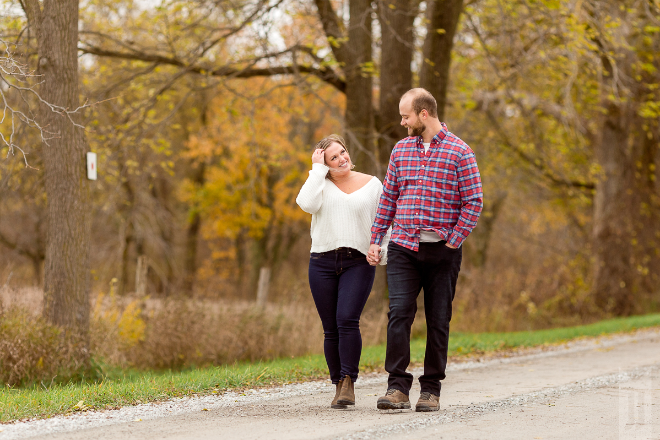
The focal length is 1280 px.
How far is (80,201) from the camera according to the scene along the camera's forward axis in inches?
575

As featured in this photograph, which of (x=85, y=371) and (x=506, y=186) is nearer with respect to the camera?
(x=85, y=371)

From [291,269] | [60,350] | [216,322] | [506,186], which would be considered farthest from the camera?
[291,269]

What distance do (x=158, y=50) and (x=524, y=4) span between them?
6745mm

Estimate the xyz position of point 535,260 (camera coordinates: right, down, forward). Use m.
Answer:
(7.69, 1.50, 47.91)

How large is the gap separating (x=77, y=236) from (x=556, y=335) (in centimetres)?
1055

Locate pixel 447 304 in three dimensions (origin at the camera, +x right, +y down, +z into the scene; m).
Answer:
(0.85, 0.61, 9.24)

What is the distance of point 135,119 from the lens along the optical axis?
2334 centimetres

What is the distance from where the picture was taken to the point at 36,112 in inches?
637

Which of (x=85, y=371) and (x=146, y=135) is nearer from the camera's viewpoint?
(x=85, y=371)

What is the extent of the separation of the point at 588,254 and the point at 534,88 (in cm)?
537

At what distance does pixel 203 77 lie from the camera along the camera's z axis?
2244cm

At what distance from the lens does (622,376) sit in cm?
1317

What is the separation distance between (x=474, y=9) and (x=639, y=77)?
3984 mm

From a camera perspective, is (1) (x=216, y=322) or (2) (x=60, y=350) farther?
(1) (x=216, y=322)

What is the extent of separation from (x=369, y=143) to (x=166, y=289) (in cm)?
482

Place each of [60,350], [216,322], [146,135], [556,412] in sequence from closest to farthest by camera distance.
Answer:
1. [556,412]
2. [60,350]
3. [216,322]
4. [146,135]

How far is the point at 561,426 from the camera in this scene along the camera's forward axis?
8.51m

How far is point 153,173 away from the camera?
24.3 m

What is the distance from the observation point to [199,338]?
63.2 feet

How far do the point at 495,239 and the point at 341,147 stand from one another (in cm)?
5788

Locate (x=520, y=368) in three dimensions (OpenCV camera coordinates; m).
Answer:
(2.19, 1.71, 14.73)

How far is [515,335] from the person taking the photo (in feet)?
74.6
